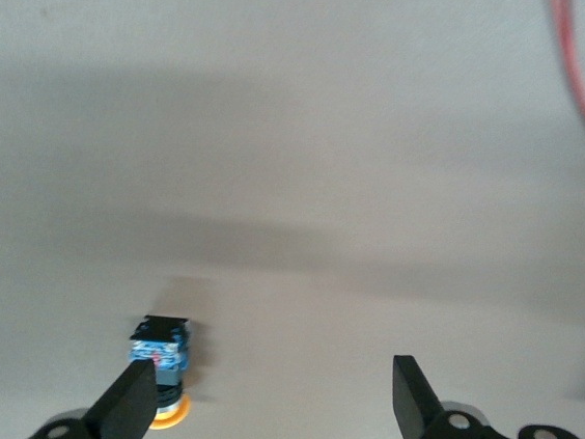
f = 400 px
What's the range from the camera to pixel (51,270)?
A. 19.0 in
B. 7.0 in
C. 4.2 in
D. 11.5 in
D. 11.5 in
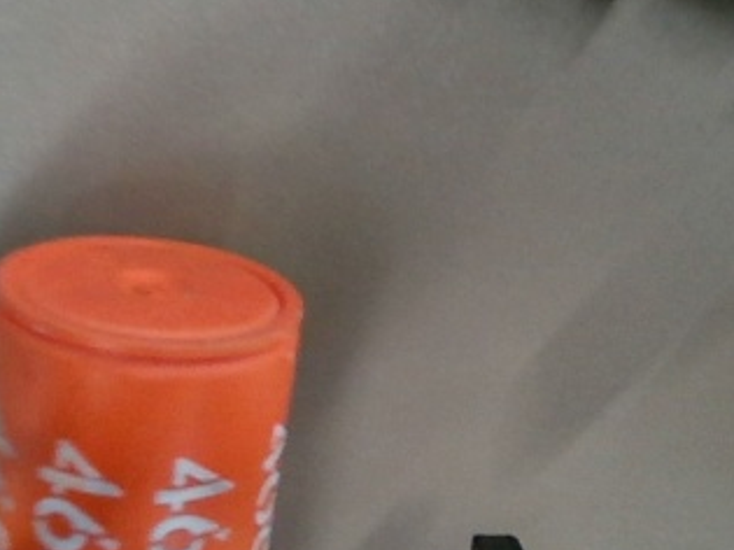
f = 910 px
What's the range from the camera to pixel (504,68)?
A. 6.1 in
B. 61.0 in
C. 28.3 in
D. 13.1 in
A. 6.1 in
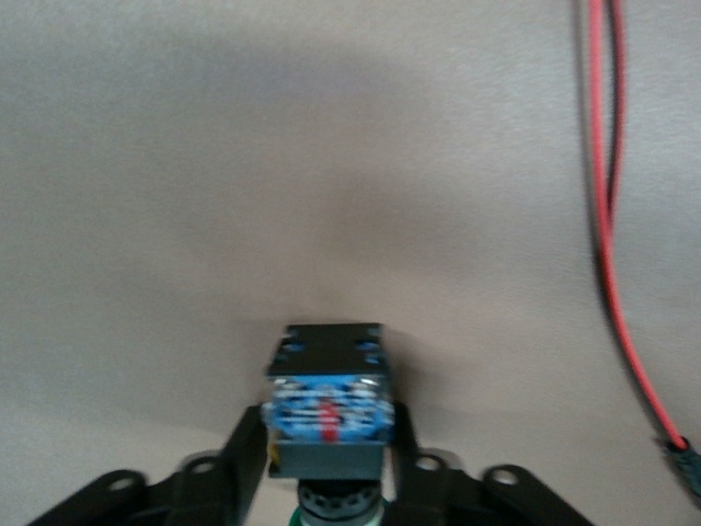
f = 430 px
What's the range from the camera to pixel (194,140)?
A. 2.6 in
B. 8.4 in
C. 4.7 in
C. 4.7 in
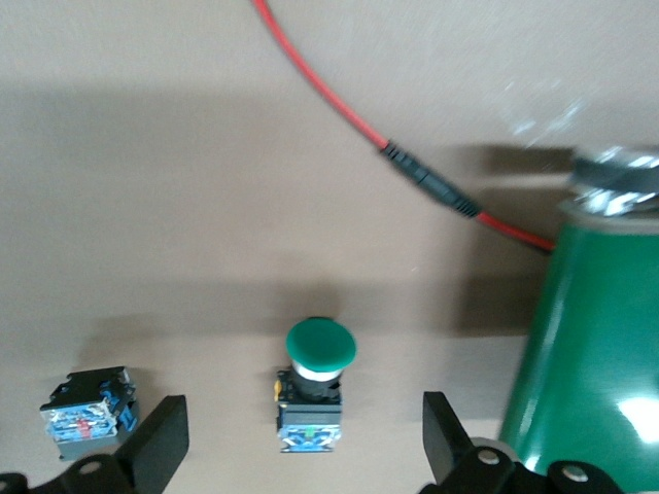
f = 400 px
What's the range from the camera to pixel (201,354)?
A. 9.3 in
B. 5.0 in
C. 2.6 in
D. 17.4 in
A. 9.3 in
